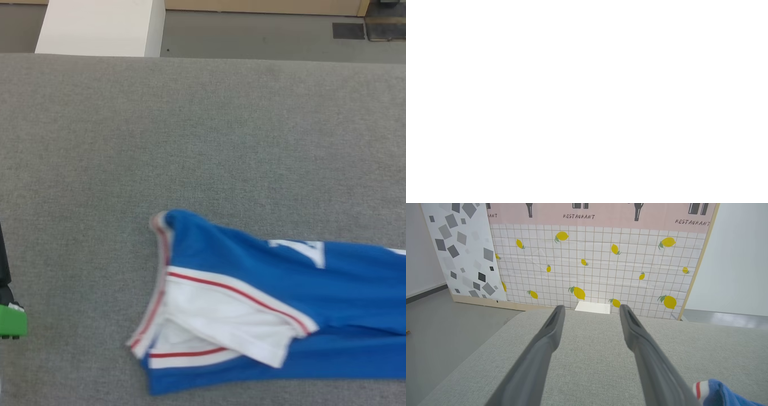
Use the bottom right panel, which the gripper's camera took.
Checking the lemon-printed grid panel at [598, 265] against the spot at pixel [571, 369], the farther from the camera turns out to be the lemon-printed grid panel at [598, 265].
Relative to the camera, the spot at pixel [569, 212] sits at a depth of 74.0 cm.
The z-distance from the camera to the spot at pixel [725, 379] is 22.1 cm.
